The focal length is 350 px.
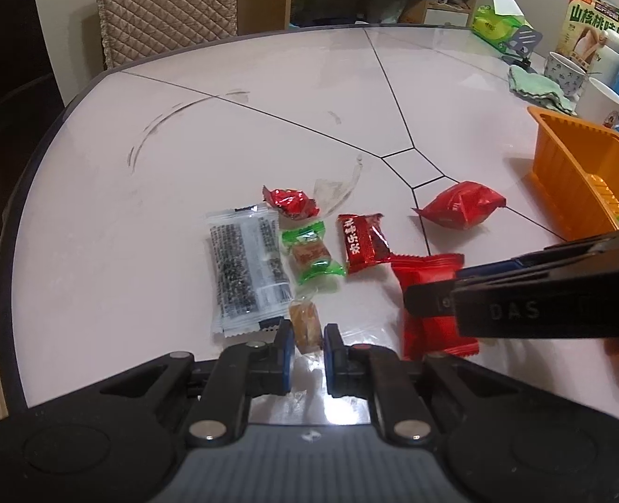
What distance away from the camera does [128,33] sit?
2.573ft

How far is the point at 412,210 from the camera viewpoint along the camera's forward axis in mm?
277

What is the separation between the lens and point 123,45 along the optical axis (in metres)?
0.801

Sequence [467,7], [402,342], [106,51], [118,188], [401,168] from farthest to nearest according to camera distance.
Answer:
[467,7] > [106,51] > [401,168] > [118,188] > [402,342]

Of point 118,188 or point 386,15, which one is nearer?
point 118,188

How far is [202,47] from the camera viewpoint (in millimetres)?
450

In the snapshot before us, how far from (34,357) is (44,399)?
0.032 m

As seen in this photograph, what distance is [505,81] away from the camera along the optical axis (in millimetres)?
496

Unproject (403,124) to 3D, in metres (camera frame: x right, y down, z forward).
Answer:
(0.102, -0.139, 0.354)

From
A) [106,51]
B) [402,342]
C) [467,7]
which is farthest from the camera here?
[467,7]

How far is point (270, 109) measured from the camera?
0.349 meters

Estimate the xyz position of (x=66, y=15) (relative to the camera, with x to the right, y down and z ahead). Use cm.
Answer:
(-83.5, -80.3, 76.4)

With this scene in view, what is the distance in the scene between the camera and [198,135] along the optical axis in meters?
0.314

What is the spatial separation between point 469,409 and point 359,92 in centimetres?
39.7

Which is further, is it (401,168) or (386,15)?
(386,15)

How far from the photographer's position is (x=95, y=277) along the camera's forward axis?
21.7 centimetres

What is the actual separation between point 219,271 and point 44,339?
138mm

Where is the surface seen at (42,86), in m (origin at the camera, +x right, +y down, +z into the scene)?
(-1.935, -1.176, 1.755)

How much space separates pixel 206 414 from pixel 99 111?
412 millimetres

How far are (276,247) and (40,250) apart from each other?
0.658ft

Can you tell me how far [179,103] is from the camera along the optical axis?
349mm

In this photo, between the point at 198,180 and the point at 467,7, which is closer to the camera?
the point at 198,180

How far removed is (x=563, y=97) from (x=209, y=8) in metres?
0.987
